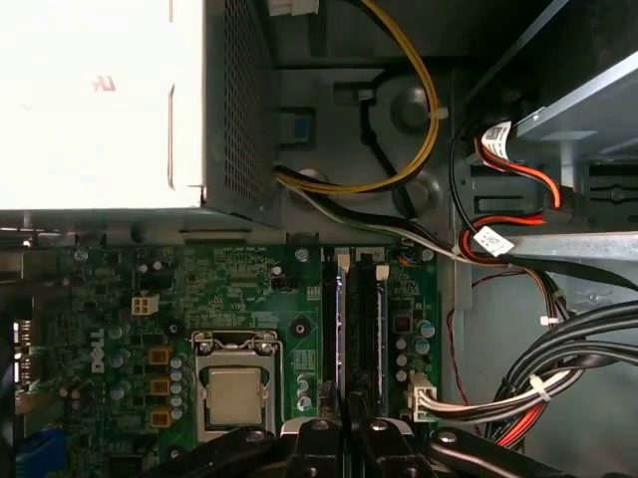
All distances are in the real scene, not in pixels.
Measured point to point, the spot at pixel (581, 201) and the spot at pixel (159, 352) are 22 cm apart.
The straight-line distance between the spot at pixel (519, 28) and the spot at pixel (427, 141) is 7 cm.
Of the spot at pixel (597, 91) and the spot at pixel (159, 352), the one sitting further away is the spot at pixel (159, 352).
